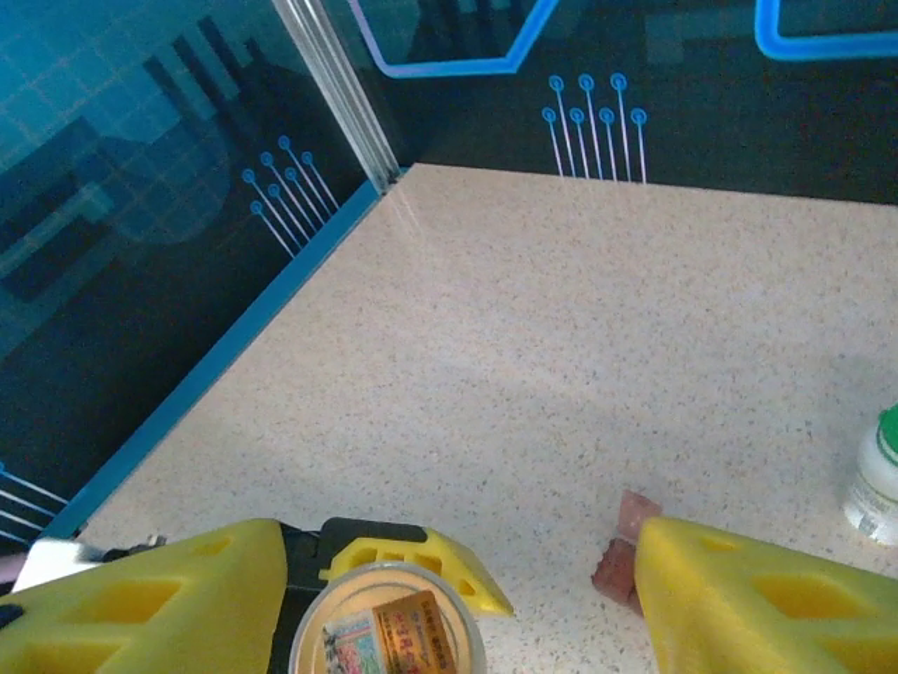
To line up with the white bottle, the gripper must shift right.
The white bottle lies at roughly 32.1 cm from the camera.
